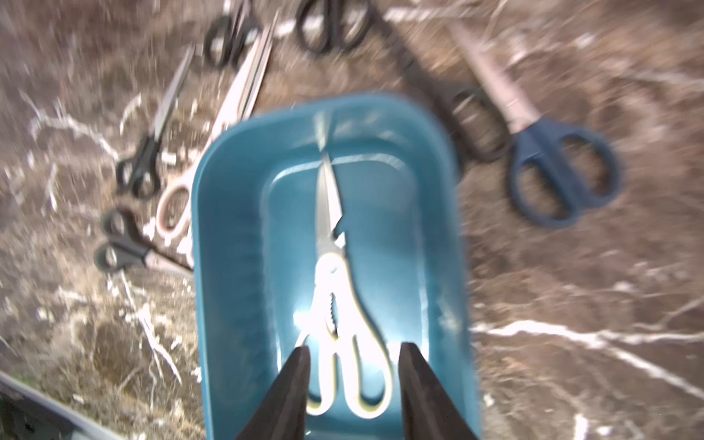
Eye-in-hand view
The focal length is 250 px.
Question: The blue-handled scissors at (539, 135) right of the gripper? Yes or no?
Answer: yes

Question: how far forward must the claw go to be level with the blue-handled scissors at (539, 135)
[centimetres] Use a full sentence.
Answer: Moving straight along its axis, the tool tip reaches the level of the blue-handled scissors at (539, 135) after 11.9cm.

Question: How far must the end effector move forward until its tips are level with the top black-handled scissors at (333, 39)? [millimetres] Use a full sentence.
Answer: Depth-wise, along the approach, the top black-handled scissors at (333, 39) lies in front of the fingers by 186mm.

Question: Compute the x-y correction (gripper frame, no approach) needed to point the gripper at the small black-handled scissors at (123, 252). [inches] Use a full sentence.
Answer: To line the gripper up with the small black-handled scissors at (123, 252) in its own frame, it should move 9.0in left and 2.0in down.

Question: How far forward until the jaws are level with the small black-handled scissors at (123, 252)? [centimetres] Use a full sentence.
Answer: In the pointing direction, the distance still to close between the jaws and the small black-handled scissors at (123, 252) is 14.3cm.

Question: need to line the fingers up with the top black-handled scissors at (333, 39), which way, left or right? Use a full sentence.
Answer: To line up with the top black-handled scissors at (333, 39), the gripper must shift left.

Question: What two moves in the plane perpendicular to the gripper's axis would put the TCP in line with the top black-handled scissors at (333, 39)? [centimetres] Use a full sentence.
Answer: Aligning the claw with the top black-handled scissors at (333, 39) in the tool frame takes 1.5cm left and 12.2cm up.

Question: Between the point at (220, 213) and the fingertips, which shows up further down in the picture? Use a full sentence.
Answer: In the picture, the fingertips appear further down.

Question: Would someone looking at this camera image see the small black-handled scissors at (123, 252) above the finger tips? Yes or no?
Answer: Yes.

